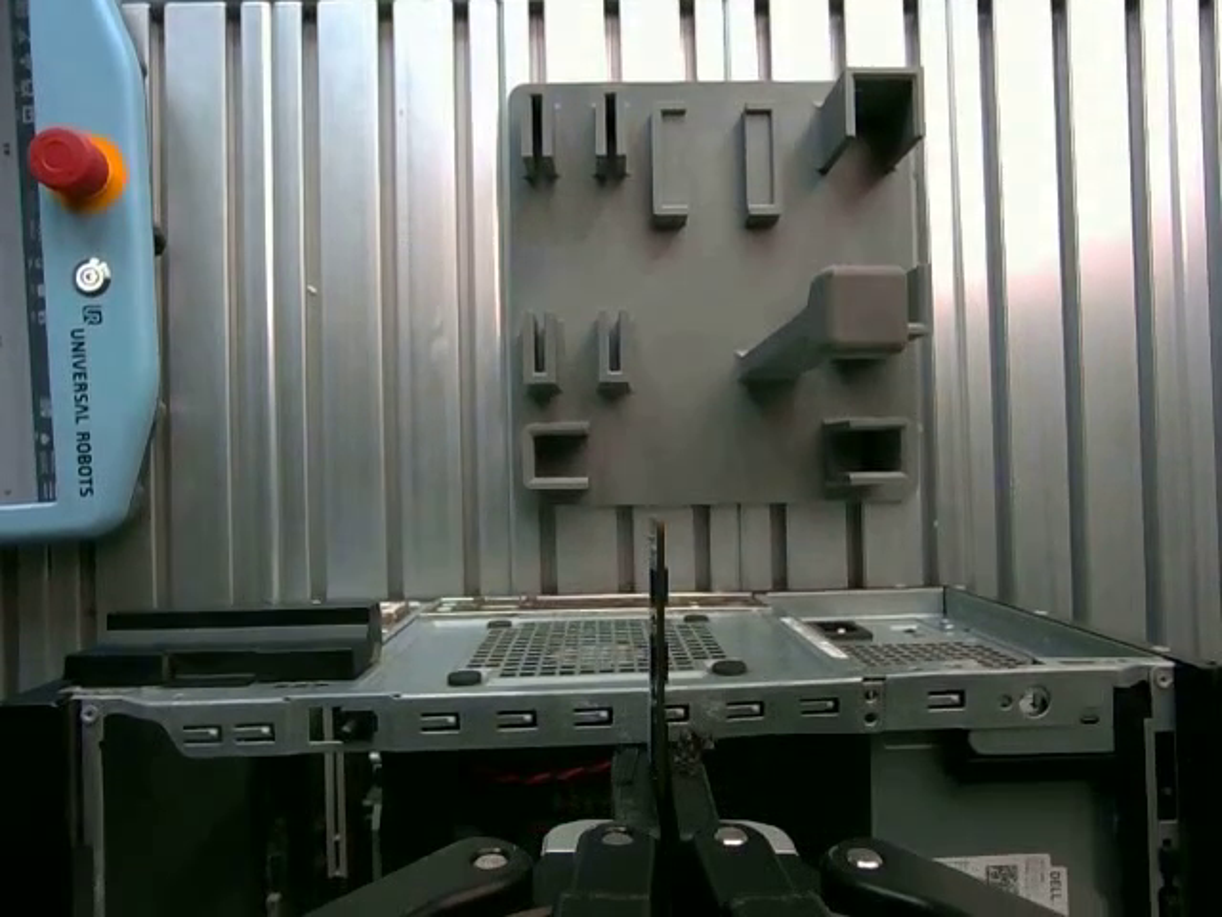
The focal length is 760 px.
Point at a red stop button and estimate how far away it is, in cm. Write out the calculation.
Position in the image: (69, 163)
Opposite edges: (54, 189), (85, 134)
Apparent size = √((85 − 54)² + (189 − 134)²) = 63 px
Physical size ≈ 2.8 cm
Distance from the camera = focal length × physical size / apparent size = 760 × 2.8 / 63 = 33.8 cm
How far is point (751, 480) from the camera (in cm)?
38.5
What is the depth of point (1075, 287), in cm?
39.5
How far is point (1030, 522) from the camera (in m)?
0.392
